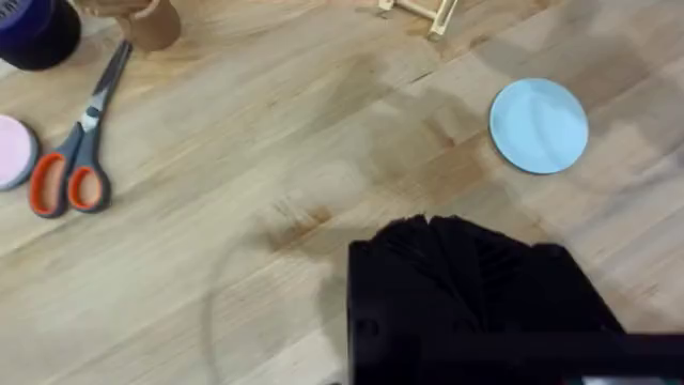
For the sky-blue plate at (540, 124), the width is 5 in.
